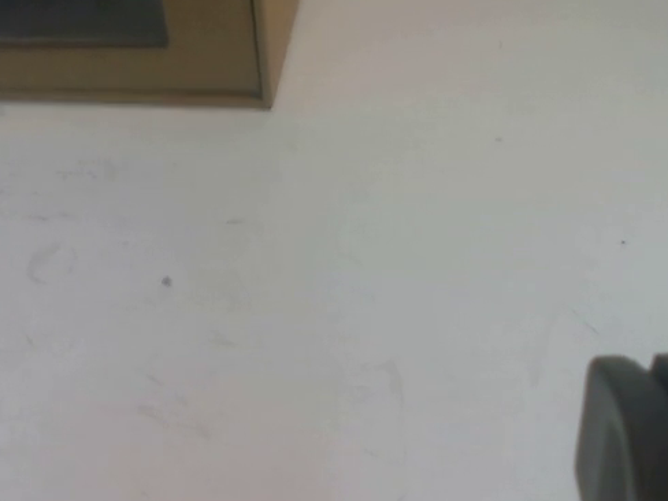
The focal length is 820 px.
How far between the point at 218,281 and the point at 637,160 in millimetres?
209

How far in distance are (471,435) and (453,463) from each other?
0.043 feet

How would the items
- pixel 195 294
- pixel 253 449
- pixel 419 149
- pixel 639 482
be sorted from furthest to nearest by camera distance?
1. pixel 419 149
2. pixel 195 294
3. pixel 253 449
4. pixel 639 482

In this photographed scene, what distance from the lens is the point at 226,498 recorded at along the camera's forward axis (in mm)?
268

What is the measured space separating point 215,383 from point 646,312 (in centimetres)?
16.8

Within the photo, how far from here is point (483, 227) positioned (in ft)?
1.204

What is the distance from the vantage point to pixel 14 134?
441 millimetres

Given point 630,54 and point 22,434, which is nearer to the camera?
point 22,434

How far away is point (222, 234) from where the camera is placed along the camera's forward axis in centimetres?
37.2

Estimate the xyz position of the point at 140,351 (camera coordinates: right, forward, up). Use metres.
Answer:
(-0.075, 0.320, -0.039)

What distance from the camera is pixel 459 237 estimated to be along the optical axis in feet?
1.190

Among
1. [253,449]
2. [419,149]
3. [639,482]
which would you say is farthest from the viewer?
[419,149]

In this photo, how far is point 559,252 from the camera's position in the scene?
1.155ft

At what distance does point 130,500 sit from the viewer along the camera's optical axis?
0.887ft

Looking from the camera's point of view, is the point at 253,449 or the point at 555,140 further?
the point at 555,140

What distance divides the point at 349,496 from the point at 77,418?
0.103 metres

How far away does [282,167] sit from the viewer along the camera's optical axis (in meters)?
0.409

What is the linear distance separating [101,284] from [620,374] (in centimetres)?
27.8

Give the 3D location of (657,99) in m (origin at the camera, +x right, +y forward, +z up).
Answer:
(0.171, 0.442, 0.080)

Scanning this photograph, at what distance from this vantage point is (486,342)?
1.032 ft

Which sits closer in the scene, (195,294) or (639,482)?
(639,482)

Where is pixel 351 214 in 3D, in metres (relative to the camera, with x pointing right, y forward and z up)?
(0.008, 0.379, 0.017)

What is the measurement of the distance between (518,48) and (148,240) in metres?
0.255
